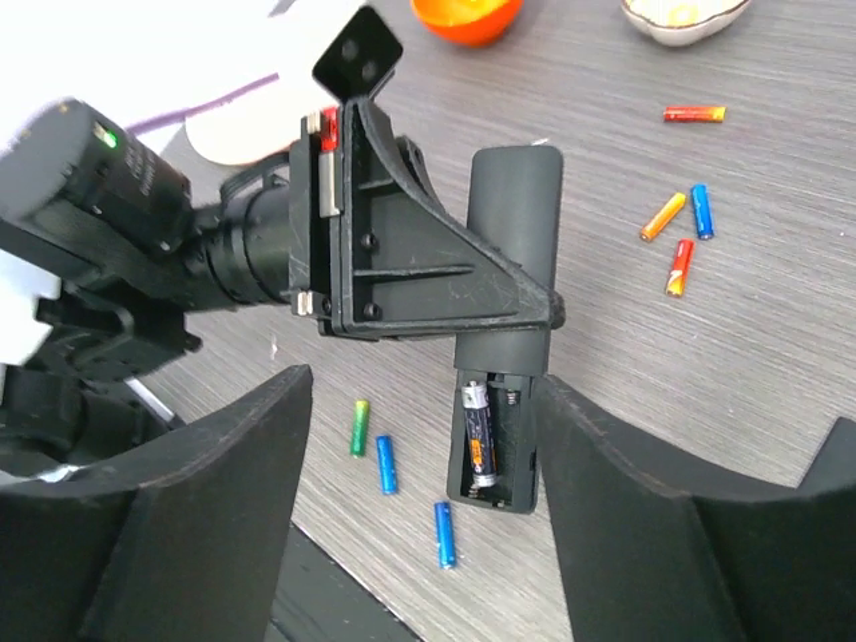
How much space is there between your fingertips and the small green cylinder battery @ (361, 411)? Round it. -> 10 in.
